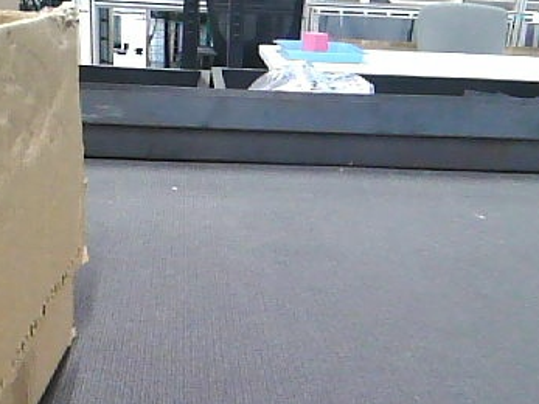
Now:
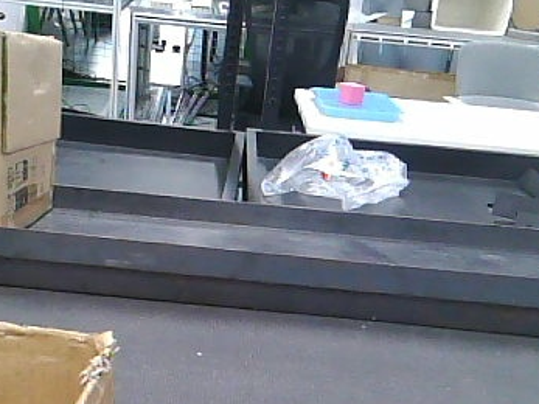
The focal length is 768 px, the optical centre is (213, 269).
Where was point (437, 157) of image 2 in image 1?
[402, 82]
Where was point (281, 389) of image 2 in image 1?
[261, 207]
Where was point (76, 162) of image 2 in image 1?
hidden
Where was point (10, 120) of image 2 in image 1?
out of view
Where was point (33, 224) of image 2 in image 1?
out of view
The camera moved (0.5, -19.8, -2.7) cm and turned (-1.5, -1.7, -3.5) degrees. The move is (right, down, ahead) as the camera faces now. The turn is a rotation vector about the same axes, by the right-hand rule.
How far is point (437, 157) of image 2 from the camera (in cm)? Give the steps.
Same point in image 1: (402, 82)
Lens distortion: small
Corrected for the turn = (402, 82) rotated by (1.5, 1.7, 3.5) degrees = (440, 72)
Shift in y = 72 - 157 = -85 px
Pixels from centre = 72 - 269 = -197 px
Depth = (focal length * move down - pixels from centre * move ahead) / shift = (768 * (-19.8) - (-197) * (-2.7)) / (-85) = (-15206.4 - 531.9) / (-85) = -15738.3 / (-85) = 185.2 cm
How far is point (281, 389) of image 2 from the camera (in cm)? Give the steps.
Same point in image 1: (261, 207)
Lens distortion: small
Corrected for the turn = (261, 207) rotated by (1.5, 1.7, 3.5) degrees = (288, 190)
Shift in y = 190 - 389 = -199 px
Pixels from centre = 190 - 269 = -79 px
Depth = (focal length * move down - pixels from centre * move ahead) / shift = (768 * (-19.8) - (-79) * (-2.7)) / (-199) = (-15206.4 - 213.3) / (-199) = -15419.7 / (-199) = 77.5 cm
